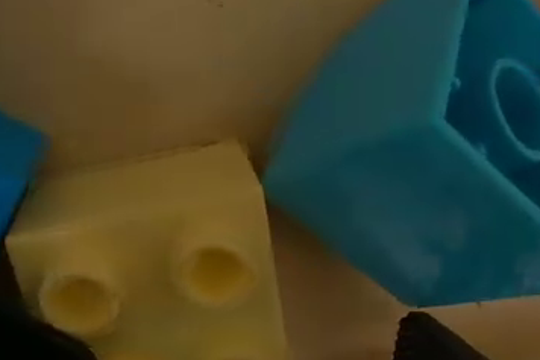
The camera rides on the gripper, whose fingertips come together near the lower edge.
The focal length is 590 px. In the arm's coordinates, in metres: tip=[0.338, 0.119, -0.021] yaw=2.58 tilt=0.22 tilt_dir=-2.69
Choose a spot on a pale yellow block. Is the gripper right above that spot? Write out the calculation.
Pale yellow block: pixel (143, 257)
Where the gripper would land: (214, 350)
Error right in the picture: about -0.010 m
Error up in the picture: about 0.026 m
Picture right, in the arm's axes = (cos(yaw), sin(yaw)) = (cos(2.58), sin(2.58)) = (-0.846, 0.533)
Picture up, in the arm's axes = (-sin(yaw), cos(yaw)) = (-0.533, -0.846)
Move = error right * picture right + error up * picture up = -0.010 * (-0.846, 0.533) + 0.026 * (-0.533, -0.846) = (-0.005, -0.027) m
Target = tip + move = (0.338, 0.119) + (-0.005, -0.027) = (0.333, 0.092) m
Length of the move = sqrt((-0.005)^2 + (-0.027)^2) = 0.027 m
Lined up (within 0.02 m)? 0.027 >= 0.02, so no
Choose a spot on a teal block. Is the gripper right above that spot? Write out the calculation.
Teal block: pixel (443, 148)
Where the gripper would land: (214, 350)
Error right in the picture: about 0.022 m
Error up in the picture: about 0.041 m
Picture right, in the arm's axes = (cos(yaw), sin(yaw)) = (cos(2.58), sin(2.58)) = (-0.846, 0.533)
Picture up, in the arm's axes = (-sin(yaw), cos(yaw)) = (-0.533, -0.846)
Move = error right * picture right + error up * picture up = 0.022 * (-0.846, 0.533) + 0.041 * (-0.533, -0.846) = (-0.040, -0.023) m
Target = tip + move = (0.338, 0.119) + (-0.040, -0.023) = (0.298, 0.096) m
Length of the move = sqrt((-0.040)^2 + (-0.023)^2) = 0.046 m
Lined up (within 0.02 m)? 0.046 >= 0.02, so no
